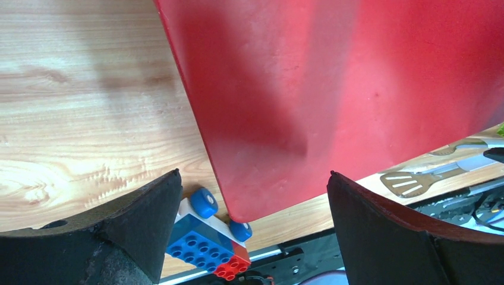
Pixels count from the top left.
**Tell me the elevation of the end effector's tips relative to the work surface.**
roughly 0.078 m

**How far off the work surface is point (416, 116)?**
roughly 0.077 m

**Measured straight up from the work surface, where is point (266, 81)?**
roughly 0.074 m

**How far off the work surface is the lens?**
roughly 0.182 m

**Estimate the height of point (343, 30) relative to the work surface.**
roughly 0.071 m

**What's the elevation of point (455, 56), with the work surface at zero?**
roughly 0.074 m

